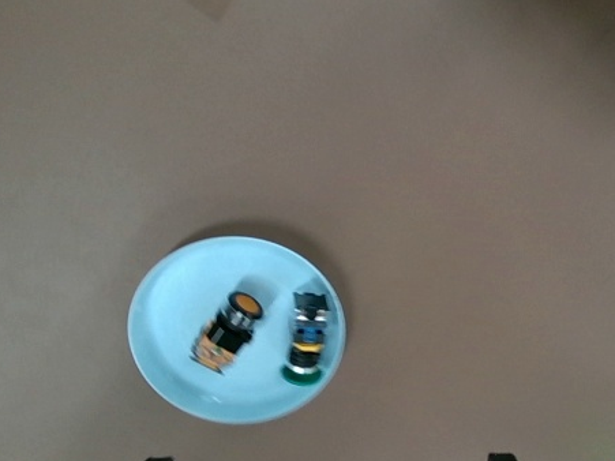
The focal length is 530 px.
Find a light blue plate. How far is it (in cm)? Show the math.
Position in the image: (180, 293)
Edge pixels: (128, 330), (345, 330)
Span in the image = 345 − 128 = 217 px
Real span ≈ 18.7 cm
Depth = focal length × real span ÷ span in the image = 530 × 18.7 ÷ 217 = 45.7 cm
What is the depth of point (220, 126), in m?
0.415
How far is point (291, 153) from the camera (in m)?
0.430
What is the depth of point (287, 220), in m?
0.450
